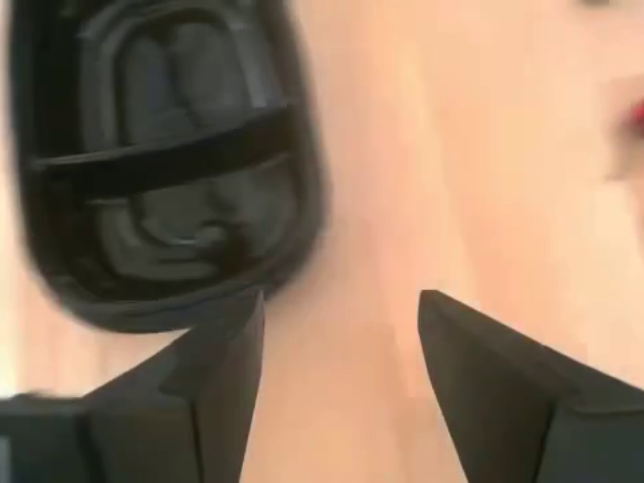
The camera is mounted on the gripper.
- Tell me the distance between the camera and the point at [514, 176].
- The point at [514, 176] is at a depth of 24.5cm.
- Tell me how far into the scene the point at [442, 211] sits, measured from the camera.
- Along the camera's viewing axis, the point at [442, 211] is 24.4cm out.
- closest to cam between the point at [345, 63] and the point at [344, 416]?
- Looking at the point at [345, 63] and the point at [344, 416], the camera sits closer to the point at [344, 416].
- What's the camera depth reading for the point at [467, 34]?
- From the lens, the point at [467, 34] is about 26.3cm away.
